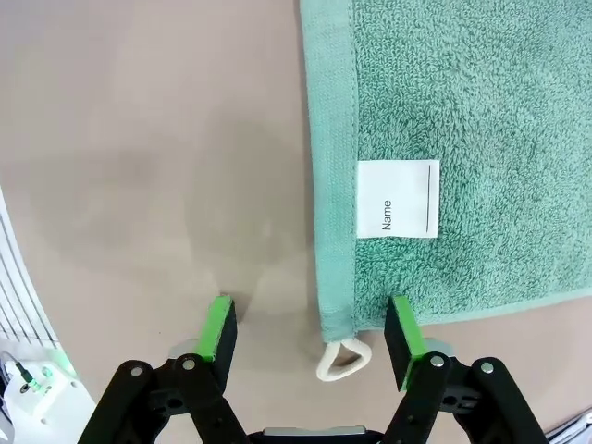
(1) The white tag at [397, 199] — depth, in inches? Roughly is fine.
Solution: 5in
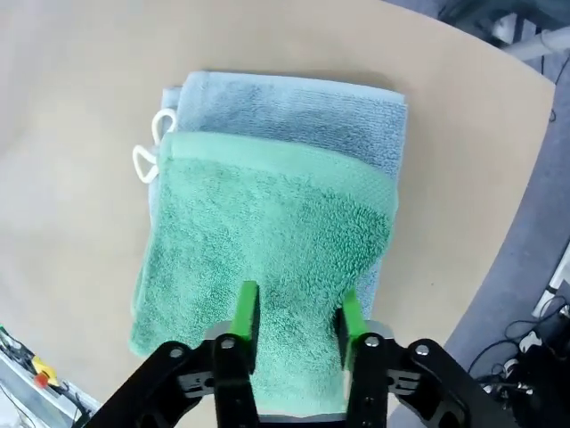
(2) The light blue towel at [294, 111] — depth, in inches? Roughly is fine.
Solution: 8in
